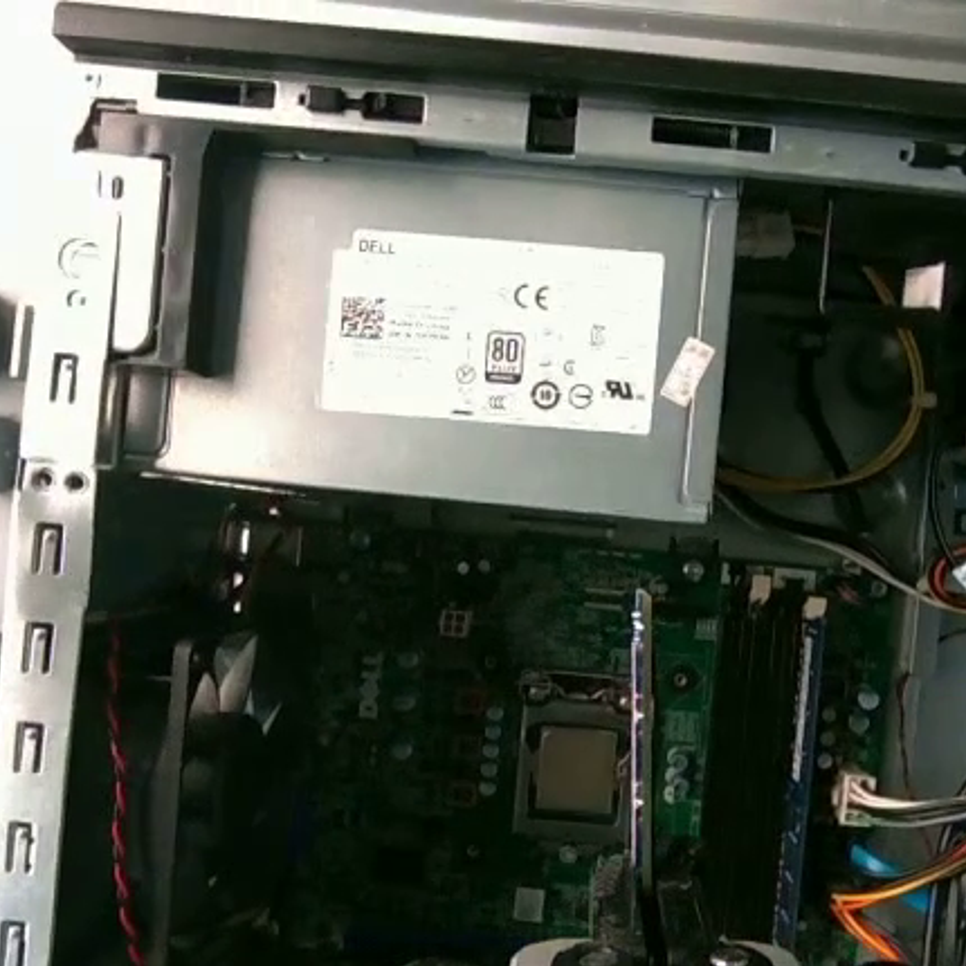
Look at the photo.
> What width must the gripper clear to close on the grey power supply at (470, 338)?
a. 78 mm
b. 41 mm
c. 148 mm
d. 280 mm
a. 78 mm
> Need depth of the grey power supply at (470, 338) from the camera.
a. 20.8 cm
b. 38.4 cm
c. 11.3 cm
a. 20.8 cm
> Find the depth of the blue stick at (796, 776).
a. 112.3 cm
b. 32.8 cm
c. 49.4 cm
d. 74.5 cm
b. 32.8 cm
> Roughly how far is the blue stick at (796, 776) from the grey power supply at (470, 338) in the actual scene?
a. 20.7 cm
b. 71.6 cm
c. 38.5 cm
a. 20.7 cm
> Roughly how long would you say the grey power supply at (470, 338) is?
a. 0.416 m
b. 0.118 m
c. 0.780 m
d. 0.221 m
b. 0.118 m
